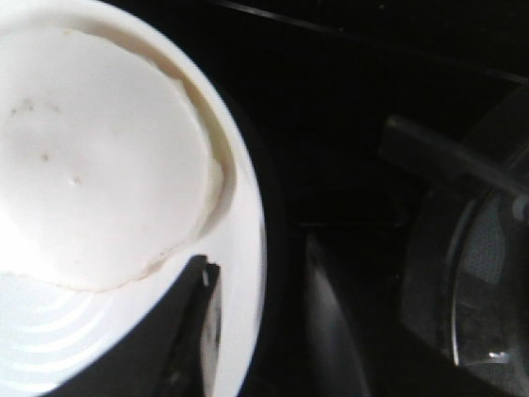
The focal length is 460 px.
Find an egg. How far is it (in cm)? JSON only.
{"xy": [88, 175], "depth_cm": 16.5}
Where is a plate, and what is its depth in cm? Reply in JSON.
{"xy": [26, 333], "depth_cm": 17.7}
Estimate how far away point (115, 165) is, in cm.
16.3
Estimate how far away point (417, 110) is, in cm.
15.8
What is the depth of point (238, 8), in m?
0.175
